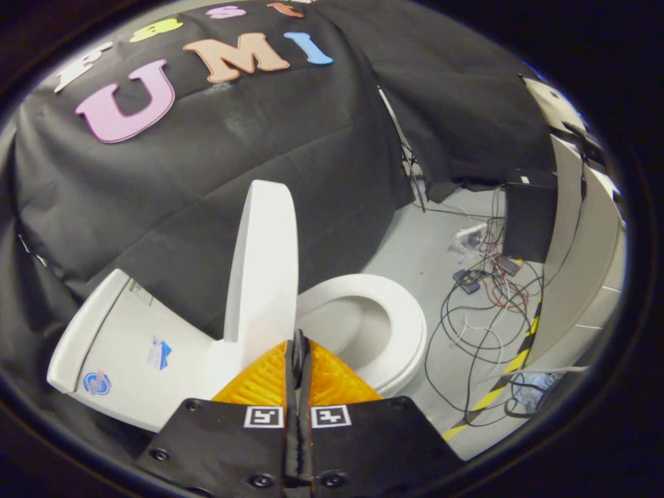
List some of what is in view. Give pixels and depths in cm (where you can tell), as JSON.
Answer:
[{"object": "open seat", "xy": [378, 325], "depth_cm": 40.9}, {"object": "toilet lid", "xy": [262, 266]}]

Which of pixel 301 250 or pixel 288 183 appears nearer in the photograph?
pixel 288 183

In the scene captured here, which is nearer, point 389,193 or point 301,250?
point 301,250

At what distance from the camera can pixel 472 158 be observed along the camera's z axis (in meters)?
1.114

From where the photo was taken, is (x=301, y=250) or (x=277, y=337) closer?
(x=277, y=337)

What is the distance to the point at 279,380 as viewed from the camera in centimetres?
9.0

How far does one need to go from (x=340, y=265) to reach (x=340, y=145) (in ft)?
1.815

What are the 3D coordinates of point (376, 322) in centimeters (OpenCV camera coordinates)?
(9.1, 16.3, 41.7)

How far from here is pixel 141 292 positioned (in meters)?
0.326

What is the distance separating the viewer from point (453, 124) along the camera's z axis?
3.239ft

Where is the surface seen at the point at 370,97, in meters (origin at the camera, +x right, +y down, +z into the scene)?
(0.208, -0.795, 0.808)

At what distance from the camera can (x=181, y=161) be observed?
471 mm

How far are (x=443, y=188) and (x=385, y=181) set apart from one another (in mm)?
623

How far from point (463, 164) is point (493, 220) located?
1.509 feet

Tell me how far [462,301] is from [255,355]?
0.803 metres

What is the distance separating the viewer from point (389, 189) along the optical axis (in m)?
1.024

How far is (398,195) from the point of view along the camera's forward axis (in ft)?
3.872

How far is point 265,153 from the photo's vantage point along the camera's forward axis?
614 mm
